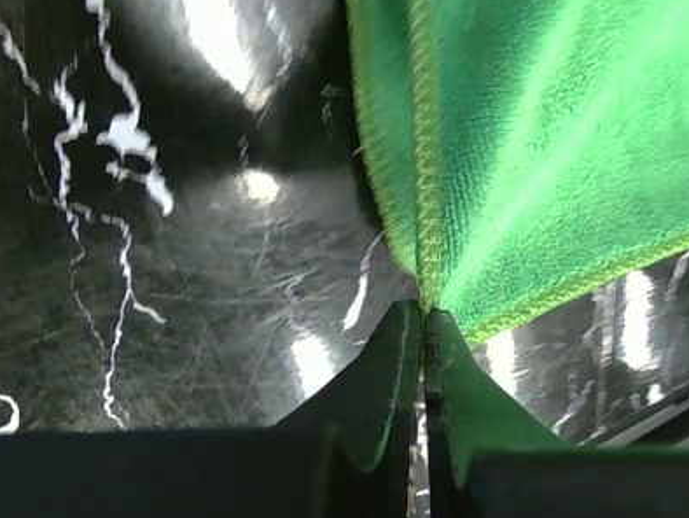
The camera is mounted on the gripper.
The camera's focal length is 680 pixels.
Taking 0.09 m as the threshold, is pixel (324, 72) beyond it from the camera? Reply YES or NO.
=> YES
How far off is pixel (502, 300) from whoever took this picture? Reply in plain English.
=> About 0.203 m from the camera.
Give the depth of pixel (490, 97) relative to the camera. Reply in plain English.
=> Looks like 0.181 m.
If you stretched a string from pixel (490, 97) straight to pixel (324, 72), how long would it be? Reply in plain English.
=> Straight line: 0.046 m.
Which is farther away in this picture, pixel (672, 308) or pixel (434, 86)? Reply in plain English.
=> Pixel (672, 308).
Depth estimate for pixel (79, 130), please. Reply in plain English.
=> The camera is 0.157 m from pixel (79, 130).
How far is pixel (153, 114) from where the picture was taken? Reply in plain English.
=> Maybe 0.161 m.
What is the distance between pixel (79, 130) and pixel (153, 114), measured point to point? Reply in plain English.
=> I get 0.016 m.
